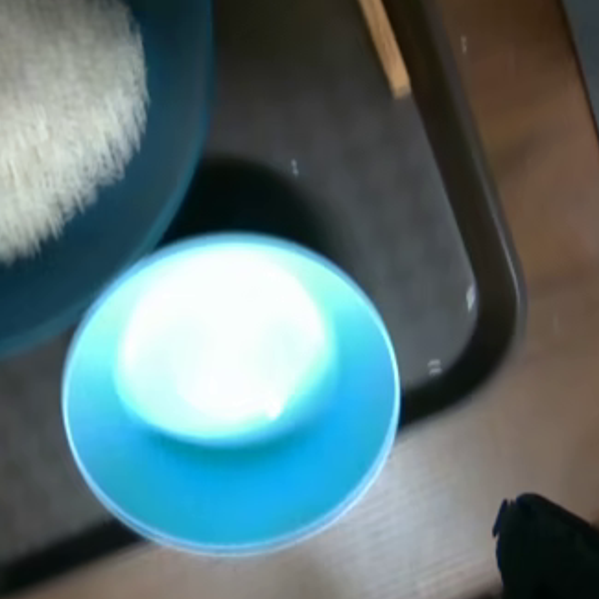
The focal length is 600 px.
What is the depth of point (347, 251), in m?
0.25
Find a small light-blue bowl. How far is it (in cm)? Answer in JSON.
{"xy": [212, 498], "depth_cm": 24.5}
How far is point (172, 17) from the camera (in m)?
0.21
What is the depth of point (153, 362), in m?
0.25
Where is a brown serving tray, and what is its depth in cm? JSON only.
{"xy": [343, 168], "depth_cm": 24.0}
